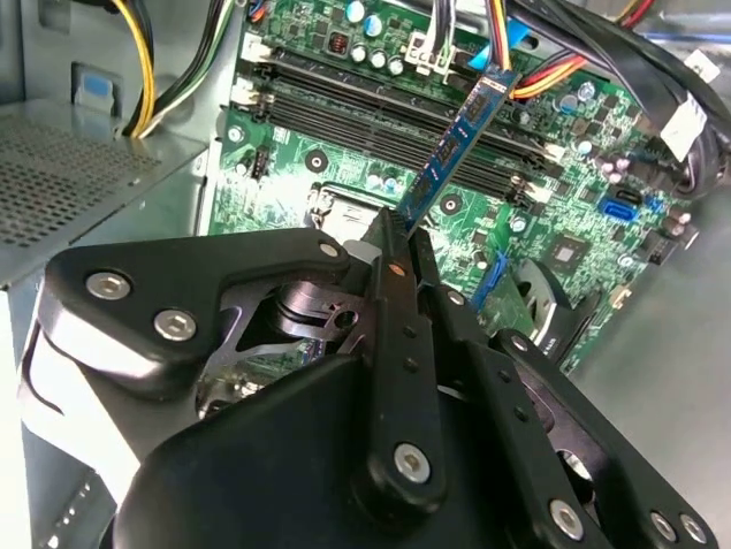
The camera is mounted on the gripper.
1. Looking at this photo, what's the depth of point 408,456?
67 millimeters
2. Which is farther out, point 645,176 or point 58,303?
Point 645,176
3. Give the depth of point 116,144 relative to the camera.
213 millimeters
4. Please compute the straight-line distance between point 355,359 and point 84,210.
124 millimeters
